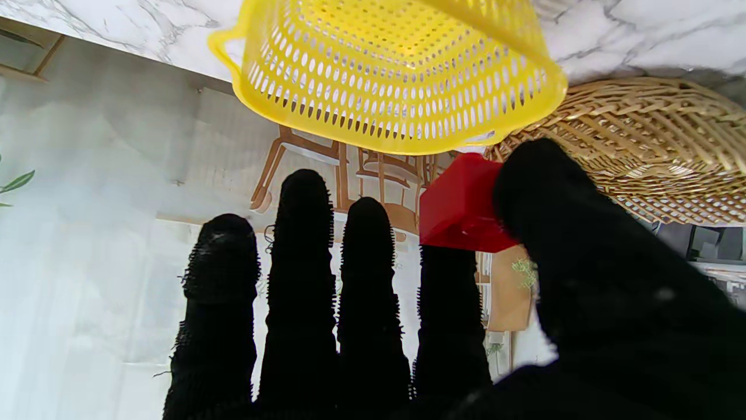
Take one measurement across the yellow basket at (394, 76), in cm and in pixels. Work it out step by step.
True size ~ 17.1 cm
Opposite edges: (232, 77), (564, 77)
Apparent size = 564 - 232 = 332 px
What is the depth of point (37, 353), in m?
0.405
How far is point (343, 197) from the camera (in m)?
0.670
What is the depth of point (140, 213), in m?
0.487
